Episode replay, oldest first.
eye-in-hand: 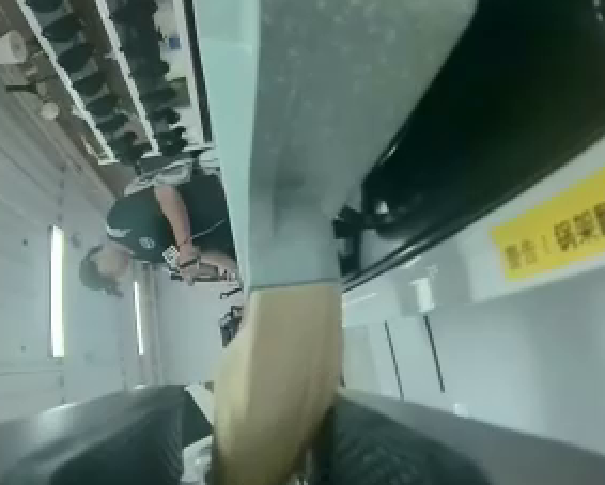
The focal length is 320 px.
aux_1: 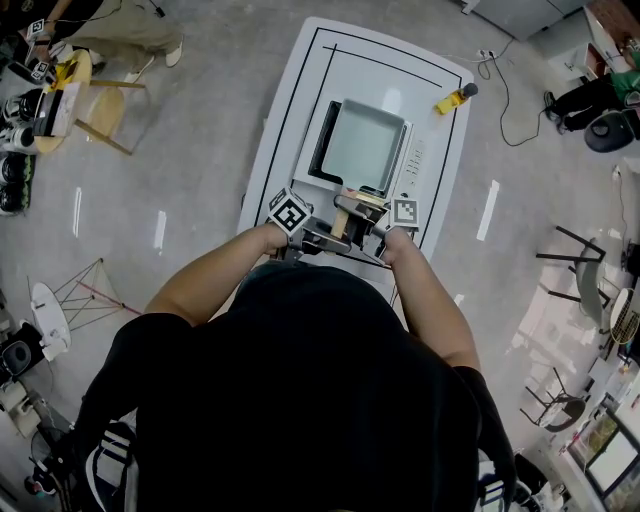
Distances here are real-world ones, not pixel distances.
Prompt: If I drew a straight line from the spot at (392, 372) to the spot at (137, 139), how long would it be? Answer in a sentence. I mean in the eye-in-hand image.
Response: Taking depth into account, the spot at (392, 372) and the spot at (137, 139) are 2.86 meters apart.

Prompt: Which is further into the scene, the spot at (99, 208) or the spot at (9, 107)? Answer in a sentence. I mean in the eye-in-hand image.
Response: In terms of distance to the camera, between the spot at (99, 208) and the spot at (9, 107) the larger belongs to the spot at (99, 208).

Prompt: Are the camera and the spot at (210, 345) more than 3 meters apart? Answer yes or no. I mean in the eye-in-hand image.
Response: yes

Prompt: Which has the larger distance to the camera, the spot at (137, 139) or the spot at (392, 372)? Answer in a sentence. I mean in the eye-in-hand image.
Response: From the camera's viewpoint, the farther of the spot at (137, 139) and the spot at (392, 372) is the spot at (137, 139).

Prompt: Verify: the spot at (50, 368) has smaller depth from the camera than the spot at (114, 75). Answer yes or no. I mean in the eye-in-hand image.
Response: no

